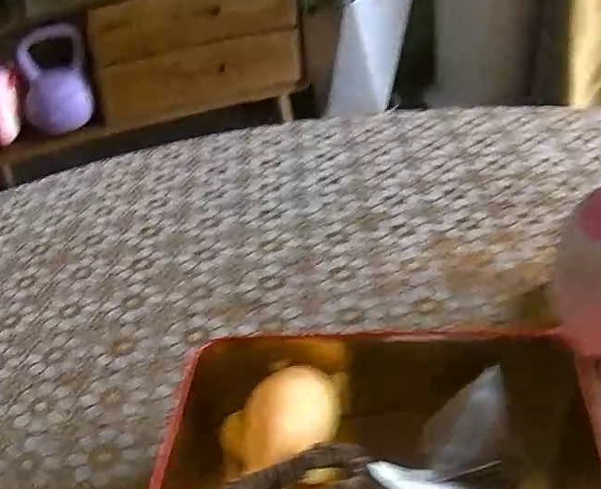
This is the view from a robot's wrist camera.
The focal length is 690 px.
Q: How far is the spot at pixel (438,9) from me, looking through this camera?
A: 70.2 in
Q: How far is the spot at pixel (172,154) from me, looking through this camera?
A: 26.2 in
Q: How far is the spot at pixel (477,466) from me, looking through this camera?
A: 10.8 in
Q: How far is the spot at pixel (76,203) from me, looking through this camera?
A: 23.9 in
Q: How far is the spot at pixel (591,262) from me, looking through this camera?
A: 13.4 in
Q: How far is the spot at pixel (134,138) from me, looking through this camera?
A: 67.8 in
